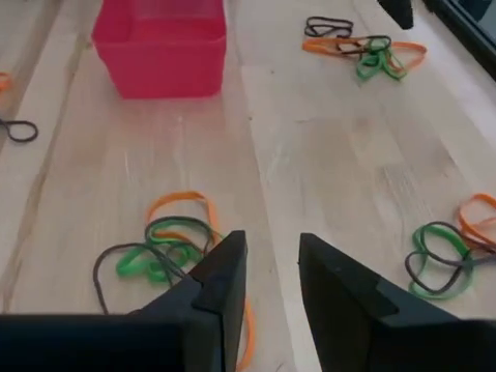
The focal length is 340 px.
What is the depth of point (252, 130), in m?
0.338
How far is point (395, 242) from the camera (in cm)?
26.7
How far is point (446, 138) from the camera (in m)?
0.339
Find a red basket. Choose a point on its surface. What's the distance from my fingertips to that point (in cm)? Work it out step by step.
Where the fingertips would meet: pixel (278, 246), depth: about 10.9 cm
Red basket: pixel (172, 53), depth: about 31.4 cm
Ahead = object depth - fingertip depth = 31.4 - 10.9 = 20.5 cm
Right of the fingertips: about -7.9 cm
Down from the fingertips: about -14.5 cm
Total distance = sqrt(ahead^2 + right^2 + down^2) = sqrt(20.5^2 + (-7.9)^2 + (-14.5)^2) = 26.3 cm
